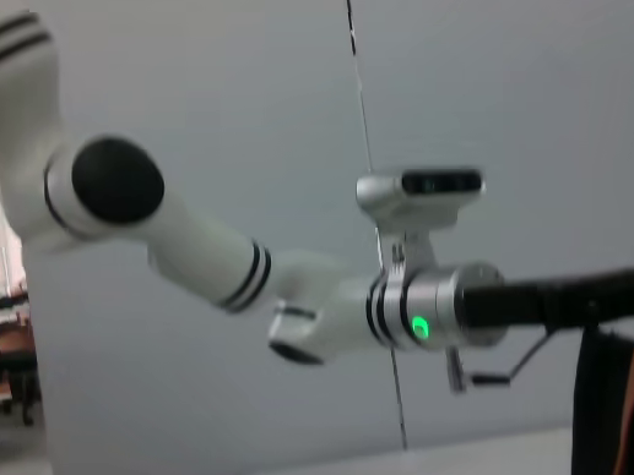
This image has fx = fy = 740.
| lens-to-point (416, 396) distance | 852 mm |
| lens-to-point (248, 432) distance | 856 mm |
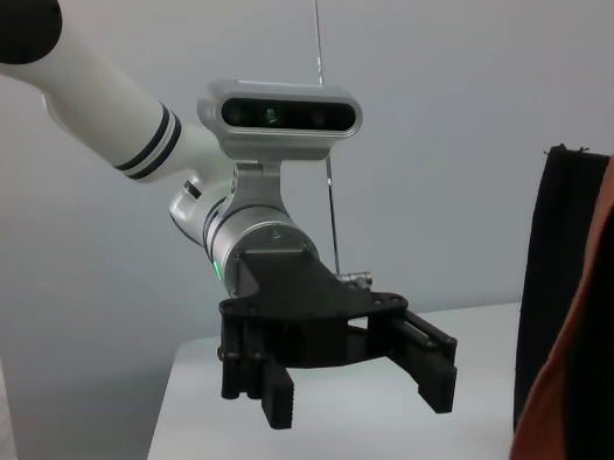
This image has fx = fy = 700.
| lens-to-point (41, 239) distance | 805 mm |
| lens-to-point (506, 82) distance | 813 mm |
